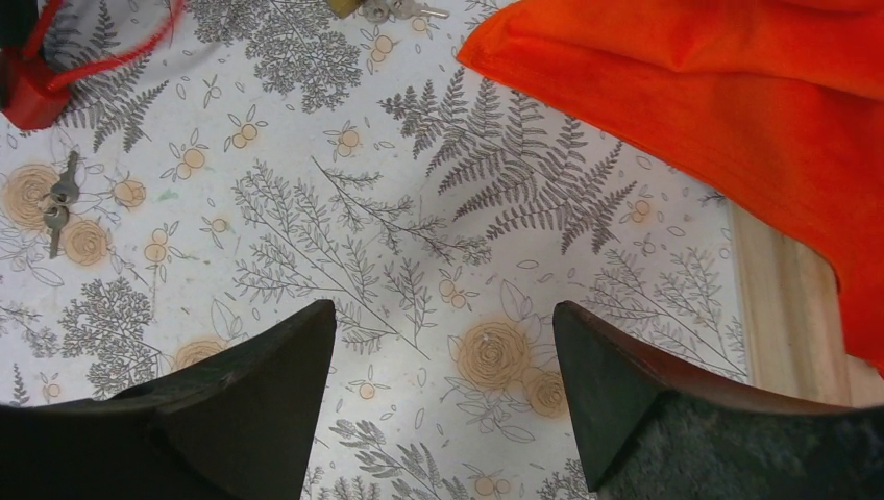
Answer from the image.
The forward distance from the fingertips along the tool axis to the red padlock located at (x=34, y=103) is 5.5 in.
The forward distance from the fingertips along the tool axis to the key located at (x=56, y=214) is 4.3 in.
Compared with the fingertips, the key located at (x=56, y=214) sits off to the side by 9.2 in left.
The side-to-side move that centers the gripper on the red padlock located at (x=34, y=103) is 8.9 in left.
